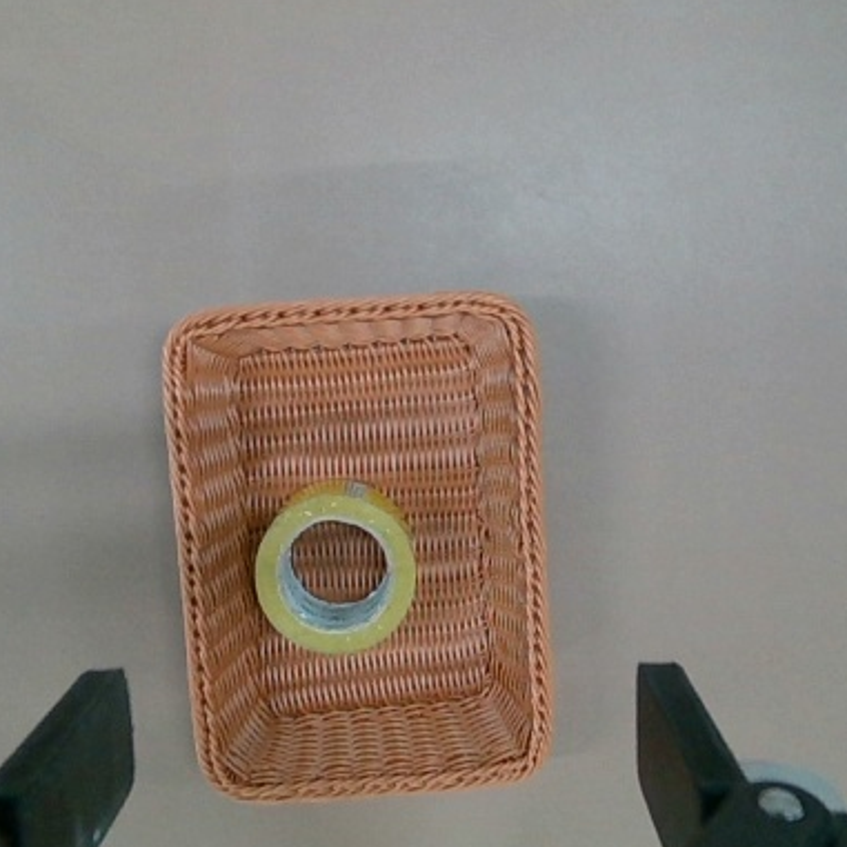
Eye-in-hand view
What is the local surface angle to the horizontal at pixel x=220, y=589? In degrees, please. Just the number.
67
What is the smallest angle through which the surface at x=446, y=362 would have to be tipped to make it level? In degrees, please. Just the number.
4
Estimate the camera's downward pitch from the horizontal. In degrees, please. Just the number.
81
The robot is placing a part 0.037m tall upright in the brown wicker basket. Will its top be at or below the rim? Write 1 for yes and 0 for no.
1
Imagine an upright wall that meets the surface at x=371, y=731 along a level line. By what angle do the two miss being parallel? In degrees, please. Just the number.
26
